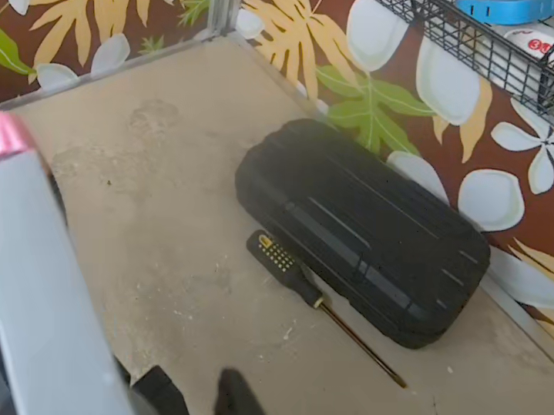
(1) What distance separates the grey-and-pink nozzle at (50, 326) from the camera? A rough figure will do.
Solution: about 3 inches
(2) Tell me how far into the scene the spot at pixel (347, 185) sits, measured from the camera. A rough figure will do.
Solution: about 25 inches
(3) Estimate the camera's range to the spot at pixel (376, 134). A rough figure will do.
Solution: about 30 inches
